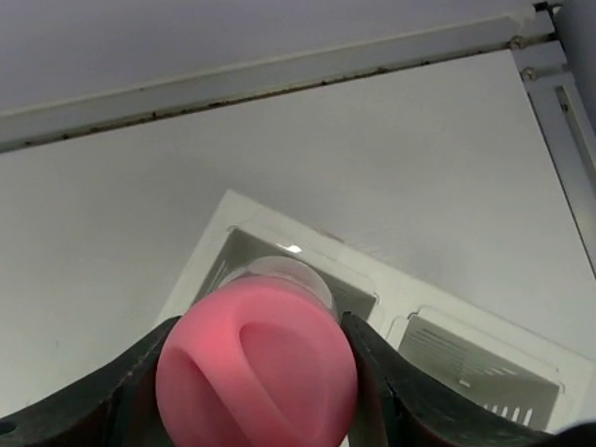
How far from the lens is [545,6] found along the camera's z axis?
0.459 meters

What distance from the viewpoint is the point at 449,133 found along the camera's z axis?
0.409 m

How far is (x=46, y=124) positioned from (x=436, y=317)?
32.4 centimetres

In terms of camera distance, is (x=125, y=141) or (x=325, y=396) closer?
(x=325, y=396)

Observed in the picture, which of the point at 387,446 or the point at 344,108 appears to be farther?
the point at 344,108

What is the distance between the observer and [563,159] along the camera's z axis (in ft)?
1.385

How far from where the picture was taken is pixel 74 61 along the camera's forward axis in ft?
1.240

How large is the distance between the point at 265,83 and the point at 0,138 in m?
0.205

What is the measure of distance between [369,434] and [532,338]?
16.8 cm

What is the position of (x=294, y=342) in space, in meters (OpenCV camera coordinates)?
(-0.001, 0.025, 0.110)

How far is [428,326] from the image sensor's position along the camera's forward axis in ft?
0.800

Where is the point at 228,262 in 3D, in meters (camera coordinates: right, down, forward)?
(-0.033, 0.019, 0.252)

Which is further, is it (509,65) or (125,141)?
(509,65)

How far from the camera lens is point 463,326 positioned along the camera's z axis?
0.237m

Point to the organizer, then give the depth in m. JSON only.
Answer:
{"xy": [482, 336], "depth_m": 0.237}

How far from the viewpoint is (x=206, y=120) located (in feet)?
1.314

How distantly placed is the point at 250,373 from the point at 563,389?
0.610 ft

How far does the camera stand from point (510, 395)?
267 mm
